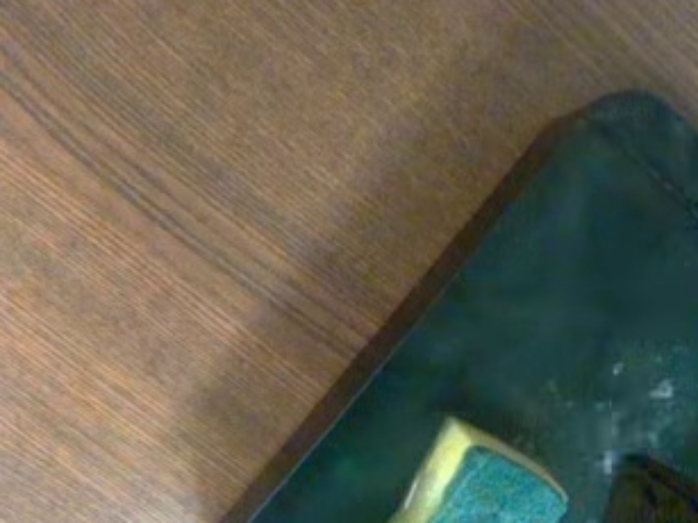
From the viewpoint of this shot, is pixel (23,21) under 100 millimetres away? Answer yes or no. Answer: No
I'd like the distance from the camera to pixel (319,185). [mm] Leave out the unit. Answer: 311
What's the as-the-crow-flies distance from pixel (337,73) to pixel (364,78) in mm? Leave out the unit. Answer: 12
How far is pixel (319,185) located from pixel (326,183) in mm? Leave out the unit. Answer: 3
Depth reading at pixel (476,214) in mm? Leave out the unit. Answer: 328
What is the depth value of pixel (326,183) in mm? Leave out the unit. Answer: 312
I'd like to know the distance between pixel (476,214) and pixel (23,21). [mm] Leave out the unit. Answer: 204
